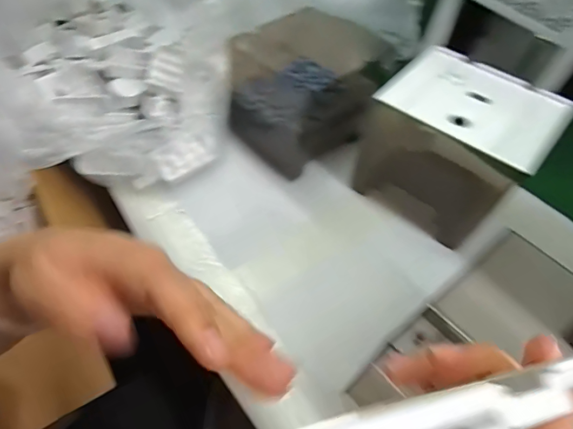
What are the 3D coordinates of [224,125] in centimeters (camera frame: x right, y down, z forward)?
(-8.5, -11.9, 55.6)

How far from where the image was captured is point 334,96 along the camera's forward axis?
55.9cm

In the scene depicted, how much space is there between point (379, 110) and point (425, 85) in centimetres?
7.8

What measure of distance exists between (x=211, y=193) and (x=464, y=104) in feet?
0.995

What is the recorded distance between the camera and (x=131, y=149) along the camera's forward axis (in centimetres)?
49.1

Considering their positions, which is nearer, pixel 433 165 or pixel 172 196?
pixel 172 196

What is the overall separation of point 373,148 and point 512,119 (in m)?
0.167

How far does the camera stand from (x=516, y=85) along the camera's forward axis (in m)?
0.506

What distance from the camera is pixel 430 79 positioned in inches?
19.57

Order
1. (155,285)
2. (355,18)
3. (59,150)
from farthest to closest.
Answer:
(355,18), (59,150), (155,285)

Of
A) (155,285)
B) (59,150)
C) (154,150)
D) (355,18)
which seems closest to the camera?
(155,285)

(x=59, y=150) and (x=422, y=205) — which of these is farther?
(x=422, y=205)

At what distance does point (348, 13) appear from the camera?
1.802ft

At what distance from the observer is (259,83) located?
1.844ft

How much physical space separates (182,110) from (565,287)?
0.468 metres

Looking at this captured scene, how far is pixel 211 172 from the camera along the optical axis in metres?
0.540

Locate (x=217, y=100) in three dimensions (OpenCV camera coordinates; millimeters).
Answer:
(-96, -153, 559)

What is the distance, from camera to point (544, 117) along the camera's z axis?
468 mm

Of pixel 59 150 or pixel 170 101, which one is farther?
pixel 170 101

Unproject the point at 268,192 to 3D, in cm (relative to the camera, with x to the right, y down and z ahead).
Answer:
(-2.7, -2.9, 55.3)

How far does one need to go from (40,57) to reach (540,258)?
0.682m

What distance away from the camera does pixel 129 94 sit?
55.4 cm

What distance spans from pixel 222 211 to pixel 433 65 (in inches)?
11.83
